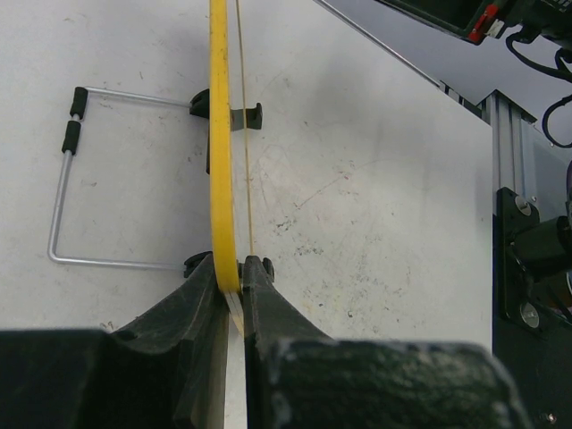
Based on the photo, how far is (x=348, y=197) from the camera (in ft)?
1.37

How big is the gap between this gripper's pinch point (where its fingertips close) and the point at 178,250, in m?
0.17

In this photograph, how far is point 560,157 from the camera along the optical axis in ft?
2.28

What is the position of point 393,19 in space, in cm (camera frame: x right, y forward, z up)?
(16.3, 61.0, 29.8)

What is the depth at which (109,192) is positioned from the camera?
29.3 centimetres

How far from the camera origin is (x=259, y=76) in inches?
16.86

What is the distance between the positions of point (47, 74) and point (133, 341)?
12.90 inches

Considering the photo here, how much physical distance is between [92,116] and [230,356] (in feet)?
0.74

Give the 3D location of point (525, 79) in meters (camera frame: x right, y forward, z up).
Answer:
(0.374, 0.646, 0.212)

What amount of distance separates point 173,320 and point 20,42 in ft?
1.13

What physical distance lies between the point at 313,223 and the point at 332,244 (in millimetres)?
28

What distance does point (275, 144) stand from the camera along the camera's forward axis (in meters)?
0.40

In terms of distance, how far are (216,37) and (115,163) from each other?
0.22 metres

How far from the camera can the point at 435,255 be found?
0.45m

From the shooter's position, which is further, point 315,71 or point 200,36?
point 315,71

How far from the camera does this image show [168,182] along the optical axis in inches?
12.66

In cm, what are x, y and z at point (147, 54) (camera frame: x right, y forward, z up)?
(-13.5, 36.6, 15.6)

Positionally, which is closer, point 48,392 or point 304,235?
point 48,392

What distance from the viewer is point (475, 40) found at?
245 mm

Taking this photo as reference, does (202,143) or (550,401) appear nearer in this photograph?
(202,143)

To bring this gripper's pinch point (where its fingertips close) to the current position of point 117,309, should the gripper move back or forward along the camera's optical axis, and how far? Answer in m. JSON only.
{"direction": "forward", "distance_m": 0.114}

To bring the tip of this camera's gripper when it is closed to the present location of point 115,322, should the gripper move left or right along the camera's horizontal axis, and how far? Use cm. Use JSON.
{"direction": "left", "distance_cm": 9.9}

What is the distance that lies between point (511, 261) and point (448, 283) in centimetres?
11.5

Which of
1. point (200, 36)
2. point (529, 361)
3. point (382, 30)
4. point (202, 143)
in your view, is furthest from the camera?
point (382, 30)

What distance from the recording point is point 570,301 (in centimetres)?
52.4

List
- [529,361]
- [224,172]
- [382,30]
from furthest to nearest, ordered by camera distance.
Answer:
[382,30] > [529,361] > [224,172]

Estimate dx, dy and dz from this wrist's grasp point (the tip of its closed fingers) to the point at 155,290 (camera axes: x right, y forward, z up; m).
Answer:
(-0.077, 0.133, -0.038)
